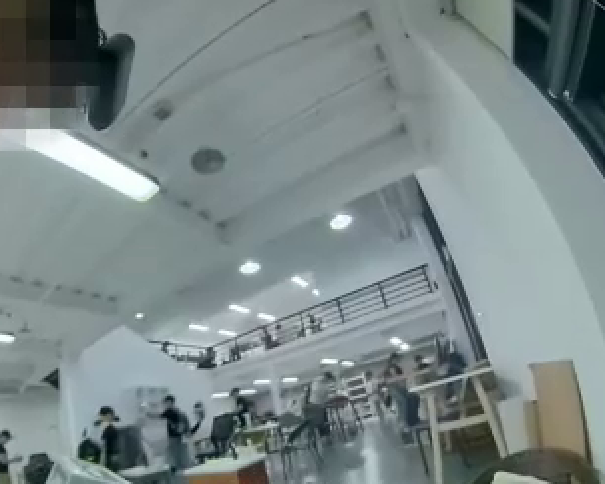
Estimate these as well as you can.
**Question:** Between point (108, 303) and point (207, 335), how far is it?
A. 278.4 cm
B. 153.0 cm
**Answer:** B.

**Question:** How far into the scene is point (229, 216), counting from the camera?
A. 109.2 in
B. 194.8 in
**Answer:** A.

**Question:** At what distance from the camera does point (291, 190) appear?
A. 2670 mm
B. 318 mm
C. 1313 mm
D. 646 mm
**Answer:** A.

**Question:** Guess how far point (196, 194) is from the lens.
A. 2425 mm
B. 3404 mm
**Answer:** A.

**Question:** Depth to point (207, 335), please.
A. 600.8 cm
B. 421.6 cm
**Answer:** B.

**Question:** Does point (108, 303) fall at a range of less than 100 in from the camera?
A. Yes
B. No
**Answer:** B.

